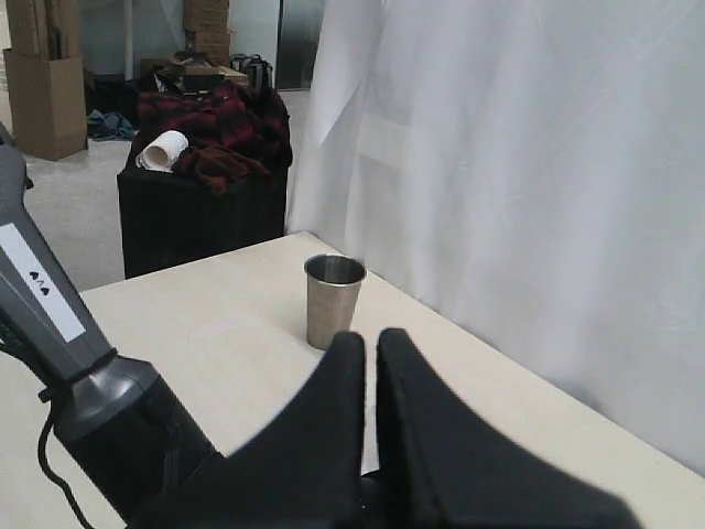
Operator: The point at (700, 132) is how far from the camera? Answer in a sentence.
Robot: The point at (700, 132) sits about 61.0 centimeters away.
Operator: The point at (208, 274) is how far from the camera? Answer in a sentence.
Robot: The point at (208, 274) sits about 96.8 centimeters away.
Operator: The point at (380, 109) is how far from the camera? Answer in a sentence.
Robot: The point at (380, 109) sits about 93.5 centimeters away.
Operator: The point at (231, 103) is how far from the camera? Answer in a sentence.
Robot: The point at (231, 103) sits about 112.5 centimeters away.
